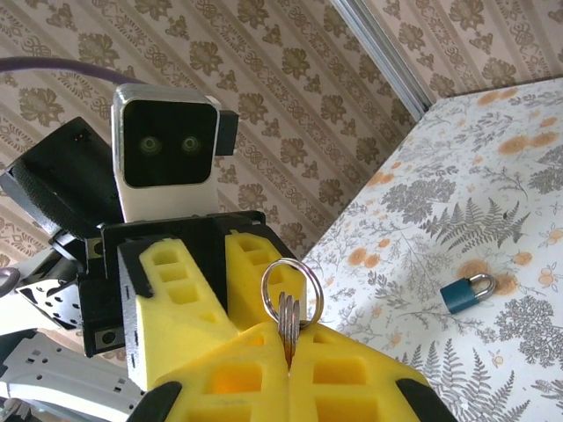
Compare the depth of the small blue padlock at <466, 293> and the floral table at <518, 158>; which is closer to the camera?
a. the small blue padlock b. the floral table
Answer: a. the small blue padlock
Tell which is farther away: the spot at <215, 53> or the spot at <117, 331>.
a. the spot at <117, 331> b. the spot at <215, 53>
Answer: b. the spot at <215, 53>
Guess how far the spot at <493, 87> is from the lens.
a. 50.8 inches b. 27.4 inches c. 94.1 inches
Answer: b. 27.4 inches
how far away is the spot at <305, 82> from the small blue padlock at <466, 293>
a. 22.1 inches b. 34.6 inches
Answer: a. 22.1 inches
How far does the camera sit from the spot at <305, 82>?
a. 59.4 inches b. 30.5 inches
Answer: b. 30.5 inches
